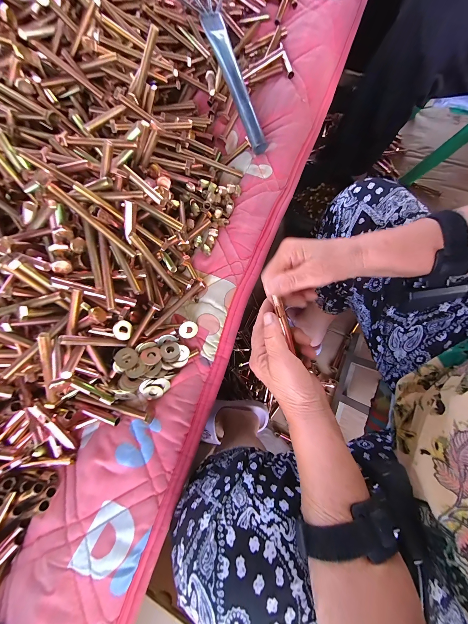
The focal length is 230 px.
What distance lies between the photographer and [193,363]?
29.9cm

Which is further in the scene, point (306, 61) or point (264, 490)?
point (306, 61)

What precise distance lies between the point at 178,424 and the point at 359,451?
25.3 centimetres

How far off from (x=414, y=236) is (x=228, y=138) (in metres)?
0.325

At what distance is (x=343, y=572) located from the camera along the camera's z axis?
173mm

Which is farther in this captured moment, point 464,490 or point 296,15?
point 296,15

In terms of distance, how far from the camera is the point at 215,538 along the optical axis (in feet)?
0.659

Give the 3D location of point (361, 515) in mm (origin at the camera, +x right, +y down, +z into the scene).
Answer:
(106, 169, 187)

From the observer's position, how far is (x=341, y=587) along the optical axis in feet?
0.560

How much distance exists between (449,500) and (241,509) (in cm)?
18.4

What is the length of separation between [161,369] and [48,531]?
224 mm

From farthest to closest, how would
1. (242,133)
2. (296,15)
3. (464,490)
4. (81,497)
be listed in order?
1. (296,15)
2. (242,133)
3. (81,497)
4. (464,490)

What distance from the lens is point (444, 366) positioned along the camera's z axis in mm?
295

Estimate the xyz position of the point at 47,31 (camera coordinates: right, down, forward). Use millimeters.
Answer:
(-254, -383, 308)

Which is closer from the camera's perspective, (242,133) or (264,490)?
(264,490)

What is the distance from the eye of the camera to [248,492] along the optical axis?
0.237 metres

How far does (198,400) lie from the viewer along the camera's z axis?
0.293 m

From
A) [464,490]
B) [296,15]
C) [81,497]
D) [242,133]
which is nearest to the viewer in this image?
[464,490]

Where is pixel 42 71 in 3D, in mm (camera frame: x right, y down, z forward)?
(-269, -338, 317)

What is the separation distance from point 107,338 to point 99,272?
0.253 feet

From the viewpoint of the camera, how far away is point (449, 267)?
22.9 centimetres

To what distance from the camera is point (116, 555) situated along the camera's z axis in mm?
245

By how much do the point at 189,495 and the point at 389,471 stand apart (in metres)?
0.217
